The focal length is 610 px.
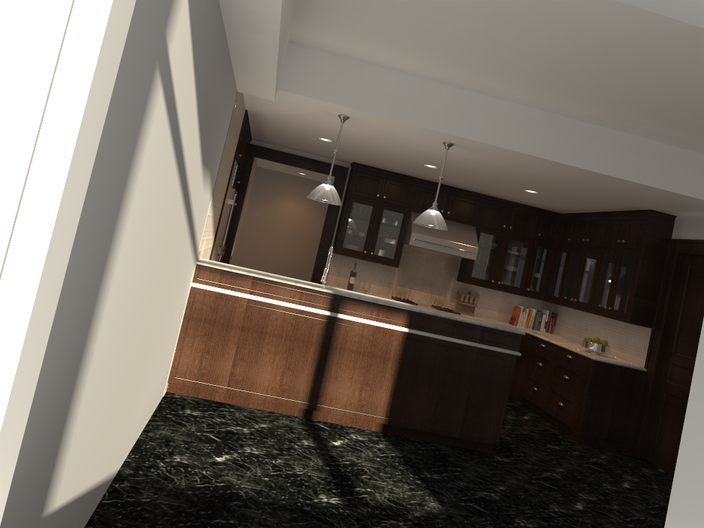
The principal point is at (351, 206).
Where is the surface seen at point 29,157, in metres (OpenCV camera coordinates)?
(-0.58, -0.09, 1.08)

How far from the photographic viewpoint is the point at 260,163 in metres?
11.1

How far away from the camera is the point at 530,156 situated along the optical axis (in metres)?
5.31

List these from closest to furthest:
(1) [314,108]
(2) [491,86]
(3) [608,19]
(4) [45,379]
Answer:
(4) [45,379]
(3) [608,19]
(2) [491,86]
(1) [314,108]

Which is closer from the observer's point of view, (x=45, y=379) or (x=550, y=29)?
(x=45, y=379)

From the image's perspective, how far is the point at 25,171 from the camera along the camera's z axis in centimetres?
108

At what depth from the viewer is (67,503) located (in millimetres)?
2223

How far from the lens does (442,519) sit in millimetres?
3649

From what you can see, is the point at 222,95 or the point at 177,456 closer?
the point at 177,456

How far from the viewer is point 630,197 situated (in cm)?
617

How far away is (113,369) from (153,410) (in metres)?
2.04

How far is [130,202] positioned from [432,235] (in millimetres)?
6178

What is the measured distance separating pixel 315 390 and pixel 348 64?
2.71 m

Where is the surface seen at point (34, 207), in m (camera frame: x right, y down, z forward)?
(-0.57, 0.00, 1.09)

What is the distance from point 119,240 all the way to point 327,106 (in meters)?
3.31

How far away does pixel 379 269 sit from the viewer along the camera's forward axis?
846 centimetres

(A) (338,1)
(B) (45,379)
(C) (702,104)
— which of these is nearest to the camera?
(B) (45,379)

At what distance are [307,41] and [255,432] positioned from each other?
3.02m

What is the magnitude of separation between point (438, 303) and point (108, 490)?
602 cm

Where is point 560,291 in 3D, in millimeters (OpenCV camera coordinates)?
(2785, 1128, 8102)

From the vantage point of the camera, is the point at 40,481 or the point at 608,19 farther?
the point at 608,19

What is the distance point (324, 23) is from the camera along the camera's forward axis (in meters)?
4.37

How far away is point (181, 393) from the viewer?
4.92 meters
